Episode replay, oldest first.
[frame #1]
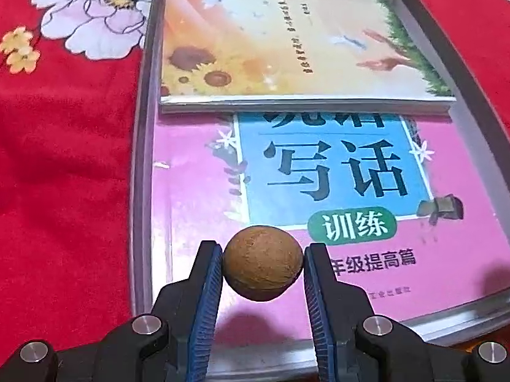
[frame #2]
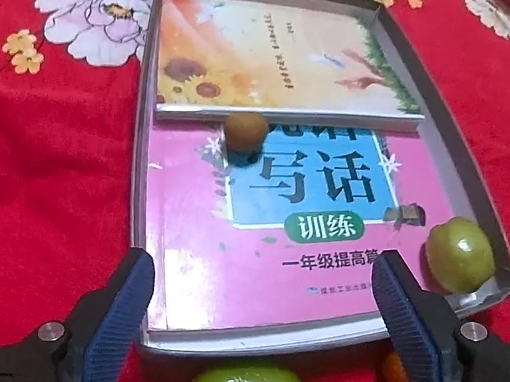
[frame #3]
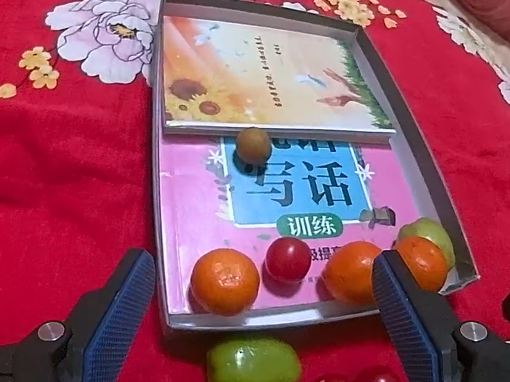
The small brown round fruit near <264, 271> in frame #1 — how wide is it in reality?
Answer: ~2.5 centimeters
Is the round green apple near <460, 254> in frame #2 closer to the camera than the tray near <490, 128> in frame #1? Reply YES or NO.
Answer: YES
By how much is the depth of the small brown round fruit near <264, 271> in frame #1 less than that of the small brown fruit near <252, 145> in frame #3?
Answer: 15.4 centimeters
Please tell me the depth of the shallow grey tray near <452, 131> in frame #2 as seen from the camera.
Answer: ~27.0 centimeters
